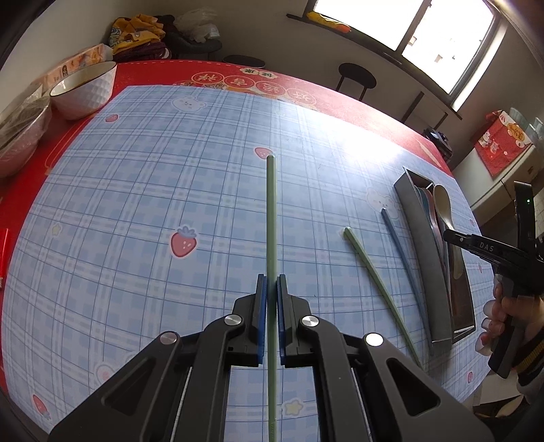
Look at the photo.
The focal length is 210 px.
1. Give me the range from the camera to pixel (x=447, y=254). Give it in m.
0.245
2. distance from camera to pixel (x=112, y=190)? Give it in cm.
18.1
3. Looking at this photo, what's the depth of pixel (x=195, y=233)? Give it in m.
0.186
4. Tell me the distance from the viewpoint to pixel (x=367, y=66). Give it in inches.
35.7
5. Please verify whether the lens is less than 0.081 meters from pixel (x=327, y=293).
No.
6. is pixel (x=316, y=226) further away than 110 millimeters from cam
Yes.
